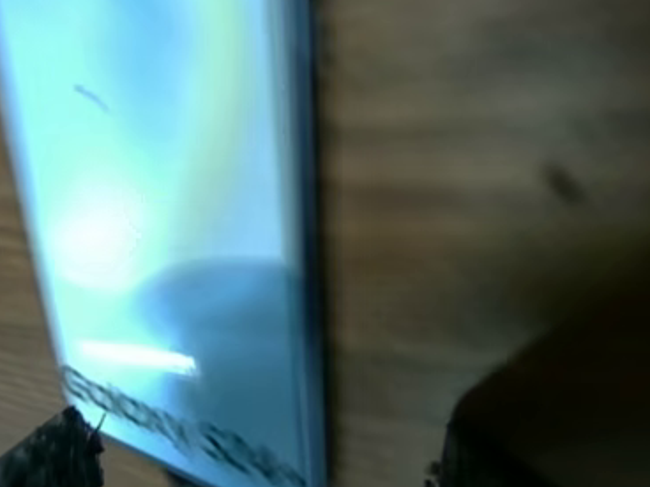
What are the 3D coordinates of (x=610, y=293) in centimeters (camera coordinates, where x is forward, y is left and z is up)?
(8.1, -3.8, -0.7)

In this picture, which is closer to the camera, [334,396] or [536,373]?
[536,373]

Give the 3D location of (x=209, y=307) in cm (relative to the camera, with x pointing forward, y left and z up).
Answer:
(10.6, 2.2, -1.2)

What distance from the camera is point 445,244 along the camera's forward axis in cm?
9.0

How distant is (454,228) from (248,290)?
0.037 m

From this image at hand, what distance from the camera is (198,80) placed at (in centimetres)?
9.0

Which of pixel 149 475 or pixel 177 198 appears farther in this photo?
pixel 149 475

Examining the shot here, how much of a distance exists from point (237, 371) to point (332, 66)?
0.190 ft

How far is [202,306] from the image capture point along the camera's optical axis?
4.22 inches

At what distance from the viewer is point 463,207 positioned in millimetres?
87

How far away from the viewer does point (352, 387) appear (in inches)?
4.23

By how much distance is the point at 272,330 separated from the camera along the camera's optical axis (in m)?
0.101

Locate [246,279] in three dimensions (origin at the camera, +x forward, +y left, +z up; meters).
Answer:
(0.100, 0.014, -0.006)

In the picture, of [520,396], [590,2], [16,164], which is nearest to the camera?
[590,2]

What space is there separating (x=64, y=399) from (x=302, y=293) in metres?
0.102

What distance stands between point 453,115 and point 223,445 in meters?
0.079

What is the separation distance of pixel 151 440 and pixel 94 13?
0.091 meters

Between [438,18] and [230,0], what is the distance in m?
0.030

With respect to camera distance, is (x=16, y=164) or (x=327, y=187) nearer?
(x=327, y=187)

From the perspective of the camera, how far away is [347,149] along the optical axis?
0.092 m

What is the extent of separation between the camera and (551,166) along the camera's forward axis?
79 mm

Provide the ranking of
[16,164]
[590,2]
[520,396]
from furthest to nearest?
[16,164], [520,396], [590,2]

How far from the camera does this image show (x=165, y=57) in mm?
92
